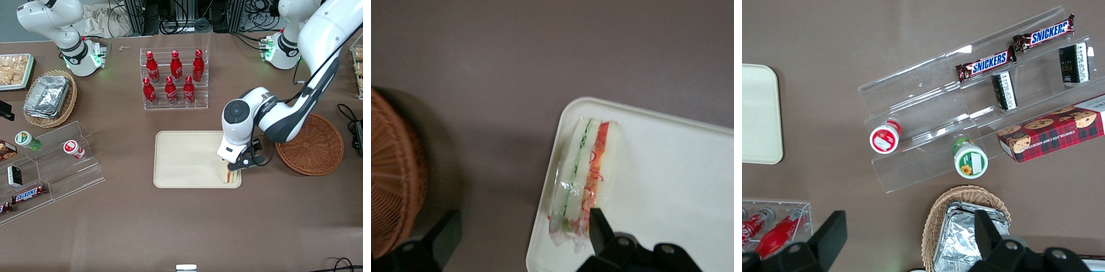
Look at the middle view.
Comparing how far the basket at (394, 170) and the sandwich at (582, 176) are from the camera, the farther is the basket.
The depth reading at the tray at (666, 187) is 27.3 cm.
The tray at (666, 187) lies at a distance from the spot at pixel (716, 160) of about 6.5 cm.
